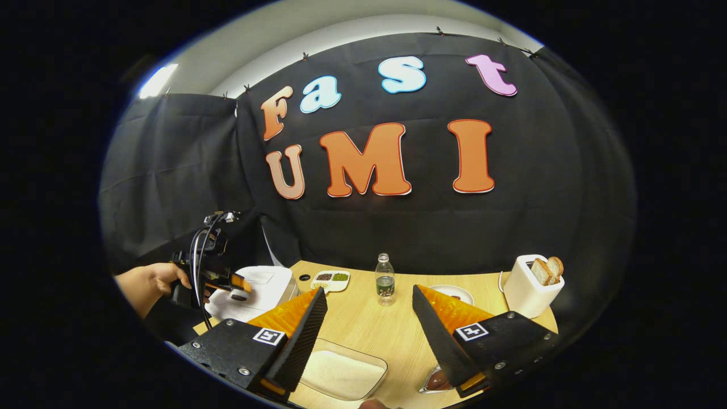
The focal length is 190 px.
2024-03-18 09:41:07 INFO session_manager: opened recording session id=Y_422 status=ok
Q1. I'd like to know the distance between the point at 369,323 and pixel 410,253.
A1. As the crow flies, the point at 369,323 to pixel 410,253 is 39.3 centimetres.

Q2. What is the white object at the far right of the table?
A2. It is a toaster with slices of bread in it.

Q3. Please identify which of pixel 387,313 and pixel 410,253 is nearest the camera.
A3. Pixel 387,313 and pixel 410,253 differ in depth, and the closer of them is pixel 387,313.

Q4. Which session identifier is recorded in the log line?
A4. The recorded session identifier is Y_422.

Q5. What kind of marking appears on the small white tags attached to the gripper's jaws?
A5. Black-and-white square fiducial markers

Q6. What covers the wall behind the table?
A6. The wall is covered with black fabric.

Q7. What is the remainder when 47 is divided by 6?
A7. The remainder is 5.

